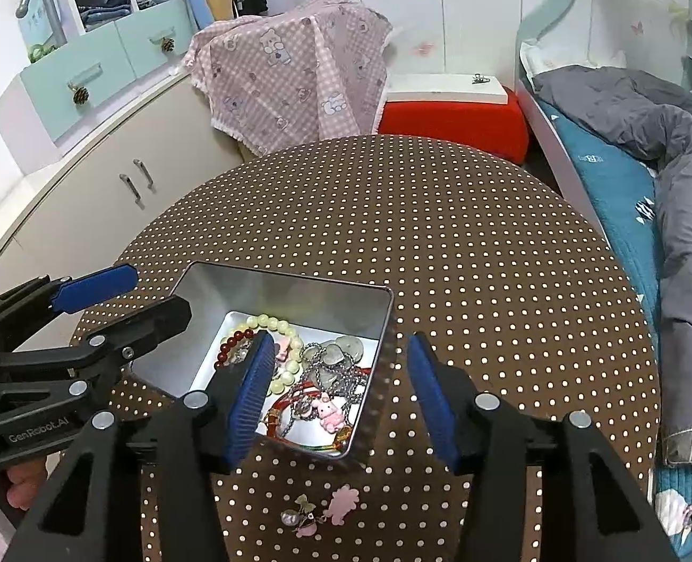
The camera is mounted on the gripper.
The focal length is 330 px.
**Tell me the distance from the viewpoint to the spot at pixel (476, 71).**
Roughly 1315 mm

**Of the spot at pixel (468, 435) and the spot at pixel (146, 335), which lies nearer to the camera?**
The spot at pixel (468, 435)

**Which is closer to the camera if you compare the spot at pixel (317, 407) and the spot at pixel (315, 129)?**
The spot at pixel (317, 407)

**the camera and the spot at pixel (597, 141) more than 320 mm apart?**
Yes

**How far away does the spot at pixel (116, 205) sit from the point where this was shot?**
Roughly 706 mm

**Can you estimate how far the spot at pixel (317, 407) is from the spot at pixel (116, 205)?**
Roughly 829 mm

